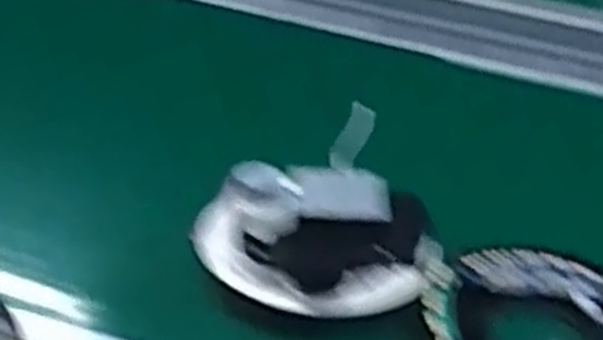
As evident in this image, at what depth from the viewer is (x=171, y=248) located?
3.771 feet

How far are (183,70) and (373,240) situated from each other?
0.55 m

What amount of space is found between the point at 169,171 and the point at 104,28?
19.8cm

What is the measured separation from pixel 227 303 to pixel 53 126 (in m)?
0.31

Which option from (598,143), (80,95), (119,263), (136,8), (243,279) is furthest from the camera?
(119,263)

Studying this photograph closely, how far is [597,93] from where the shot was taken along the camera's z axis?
762 millimetres

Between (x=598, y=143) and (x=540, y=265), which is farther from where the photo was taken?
(x=598, y=143)

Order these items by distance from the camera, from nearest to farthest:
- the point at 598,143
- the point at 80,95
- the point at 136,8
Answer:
the point at 598,143, the point at 136,8, the point at 80,95

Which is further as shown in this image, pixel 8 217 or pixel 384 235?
pixel 8 217

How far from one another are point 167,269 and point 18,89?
28.8 centimetres

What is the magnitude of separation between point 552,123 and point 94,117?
0.50m

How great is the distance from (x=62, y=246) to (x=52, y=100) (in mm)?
198

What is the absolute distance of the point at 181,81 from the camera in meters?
1.00

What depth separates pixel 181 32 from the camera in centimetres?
95.0

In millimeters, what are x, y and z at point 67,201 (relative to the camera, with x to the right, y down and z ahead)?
(-268, 37, 1109)

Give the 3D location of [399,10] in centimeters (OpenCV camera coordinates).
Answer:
(9.7, -15.5, 92.1)

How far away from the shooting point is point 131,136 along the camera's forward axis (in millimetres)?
1056

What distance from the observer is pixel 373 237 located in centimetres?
48.6

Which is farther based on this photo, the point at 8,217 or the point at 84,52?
the point at 8,217

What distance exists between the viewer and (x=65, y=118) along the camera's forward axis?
3.418ft

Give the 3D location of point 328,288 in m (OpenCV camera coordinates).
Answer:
(0.014, 0.060, 0.472)

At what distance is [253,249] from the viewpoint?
474 mm

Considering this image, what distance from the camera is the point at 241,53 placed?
0.96 meters
